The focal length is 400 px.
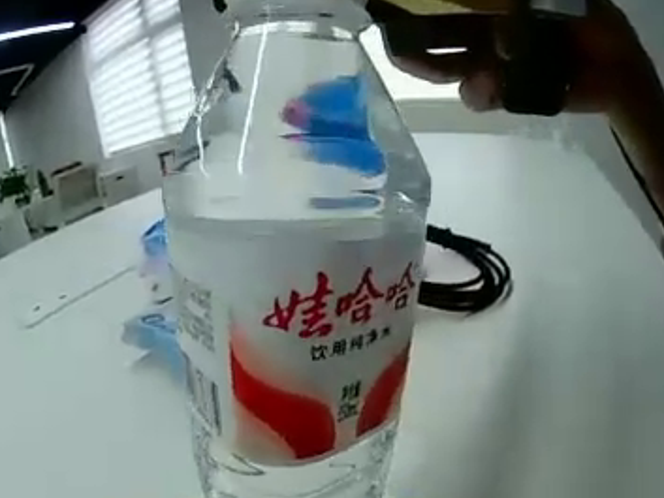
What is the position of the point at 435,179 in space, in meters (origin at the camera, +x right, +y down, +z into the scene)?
(0.182, -0.127, 0.687)

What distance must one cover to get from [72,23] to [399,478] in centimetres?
520.7

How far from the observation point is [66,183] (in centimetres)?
255.4

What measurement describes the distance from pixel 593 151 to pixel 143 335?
2328 millimetres

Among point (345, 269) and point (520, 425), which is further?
point (520, 425)

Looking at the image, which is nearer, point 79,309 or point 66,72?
point 79,309

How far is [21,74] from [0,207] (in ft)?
11.294

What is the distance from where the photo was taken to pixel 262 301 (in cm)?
6.5

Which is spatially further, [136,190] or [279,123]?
[136,190]

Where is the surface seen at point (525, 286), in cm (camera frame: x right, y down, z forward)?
(15.4, 2.4, 29.1)

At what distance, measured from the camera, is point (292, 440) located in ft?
0.237

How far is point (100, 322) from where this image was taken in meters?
0.309

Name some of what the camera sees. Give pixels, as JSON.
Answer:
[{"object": "coiled black cable", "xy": [465, 269]}, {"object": "clear water bottle", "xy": [296, 297]}]

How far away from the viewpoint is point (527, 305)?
0.263 m

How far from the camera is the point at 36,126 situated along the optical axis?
4.785 metres

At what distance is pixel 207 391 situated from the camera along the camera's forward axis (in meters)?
0.074

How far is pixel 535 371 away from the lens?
0.196m

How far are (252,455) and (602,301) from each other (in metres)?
0.291
